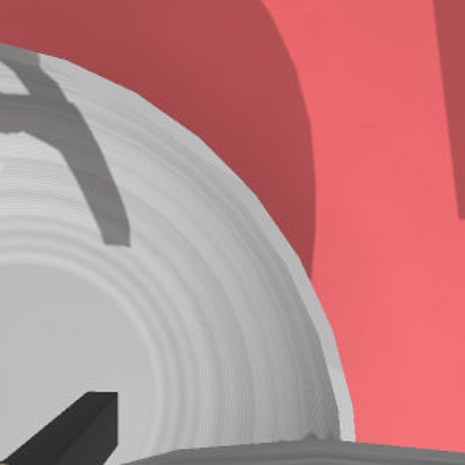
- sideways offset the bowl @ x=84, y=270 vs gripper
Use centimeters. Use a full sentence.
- Measured sideways from the fingers, the position of the bowl @ x=84, y=270 is 6.7 centimeters to the left.
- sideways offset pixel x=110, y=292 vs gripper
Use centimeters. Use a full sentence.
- Measured sideways from the fingers, the position of pixel x=110, y=292 is 6.0 centimeters to the left.
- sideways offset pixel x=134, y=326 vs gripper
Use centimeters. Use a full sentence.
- Measured sideways from the fingers, the position of pixel x=134, y=326 is 5.3 centimeters to the left.
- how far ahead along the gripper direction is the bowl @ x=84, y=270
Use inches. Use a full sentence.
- The bowl @ x=84, y=270 lies ahead of the gripper tips, along the gripper axis, by 1.4 inches.
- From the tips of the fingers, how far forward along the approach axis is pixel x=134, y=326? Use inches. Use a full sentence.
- Along where the gripper points, the separation between its tips and pixel x=134, y=326 is 1.5 inches.
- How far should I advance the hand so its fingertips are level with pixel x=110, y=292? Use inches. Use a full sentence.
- Moving straight along its axis, the tool tip reaches the level of pixel x=110, y=292 after 1.5 inches.
